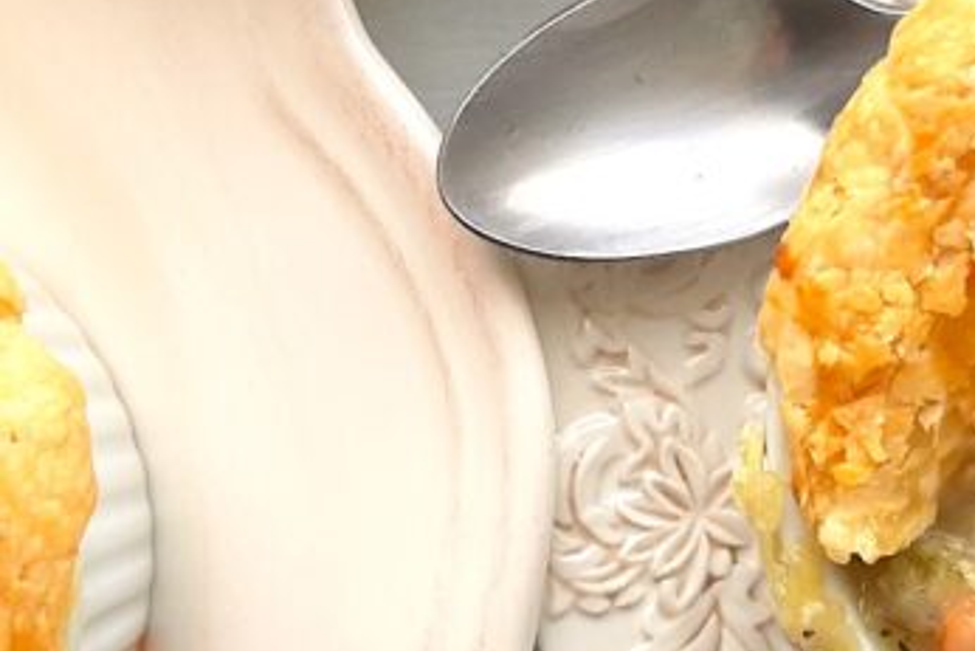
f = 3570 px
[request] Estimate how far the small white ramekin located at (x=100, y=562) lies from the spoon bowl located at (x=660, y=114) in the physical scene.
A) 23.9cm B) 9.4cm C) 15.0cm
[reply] B
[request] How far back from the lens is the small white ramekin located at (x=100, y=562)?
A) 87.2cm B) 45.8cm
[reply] B
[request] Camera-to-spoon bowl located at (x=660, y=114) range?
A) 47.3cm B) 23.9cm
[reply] A
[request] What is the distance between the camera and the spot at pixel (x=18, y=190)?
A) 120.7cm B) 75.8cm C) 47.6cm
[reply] C
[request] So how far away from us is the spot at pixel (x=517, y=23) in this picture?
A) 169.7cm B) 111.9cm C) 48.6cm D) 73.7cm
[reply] C
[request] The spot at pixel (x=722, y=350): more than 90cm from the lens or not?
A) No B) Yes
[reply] A
